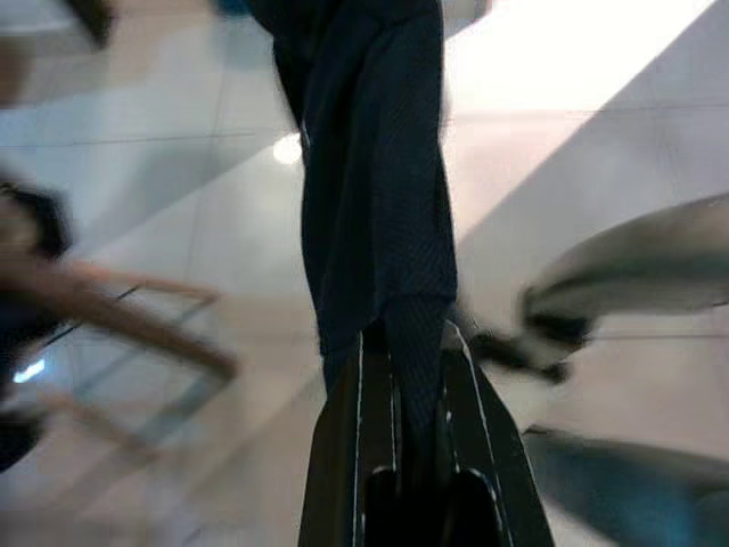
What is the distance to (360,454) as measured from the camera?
0.209 ft

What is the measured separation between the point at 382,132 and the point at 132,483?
0.99 metres

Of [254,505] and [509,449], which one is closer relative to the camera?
[509,449]

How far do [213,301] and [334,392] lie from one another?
3.083 ft

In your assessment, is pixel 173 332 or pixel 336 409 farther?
pixel 173 332

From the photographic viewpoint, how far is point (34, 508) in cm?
86.9

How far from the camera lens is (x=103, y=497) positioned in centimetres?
86.8

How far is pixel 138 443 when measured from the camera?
887 mm

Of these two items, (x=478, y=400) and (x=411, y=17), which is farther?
(x=411, y=17)

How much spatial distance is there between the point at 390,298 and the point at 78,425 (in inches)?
40.95

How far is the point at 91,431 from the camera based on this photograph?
89.6cm

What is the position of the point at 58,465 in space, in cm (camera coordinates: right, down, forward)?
(-59.5, 37.3, 88.3)

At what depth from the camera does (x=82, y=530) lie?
2.810ft

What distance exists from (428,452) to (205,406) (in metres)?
0.92

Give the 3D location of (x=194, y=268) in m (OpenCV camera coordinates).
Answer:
(-0.368, -0.009, 0.981)

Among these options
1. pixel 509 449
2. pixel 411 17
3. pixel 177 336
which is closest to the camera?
pixel 509 449

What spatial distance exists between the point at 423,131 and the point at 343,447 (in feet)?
0.22

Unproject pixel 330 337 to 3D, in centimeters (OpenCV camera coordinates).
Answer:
(-1.0, 1.8, 12.5)

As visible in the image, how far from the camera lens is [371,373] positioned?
0.07 m

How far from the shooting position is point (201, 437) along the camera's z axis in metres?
0.89

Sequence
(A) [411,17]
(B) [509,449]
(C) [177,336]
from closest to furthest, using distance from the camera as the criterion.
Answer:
(B) [509,449], (A) [411,17], (C) [177,336]

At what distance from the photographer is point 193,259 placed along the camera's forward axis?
0.99 m

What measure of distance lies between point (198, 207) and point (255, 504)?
62.4 centimetres
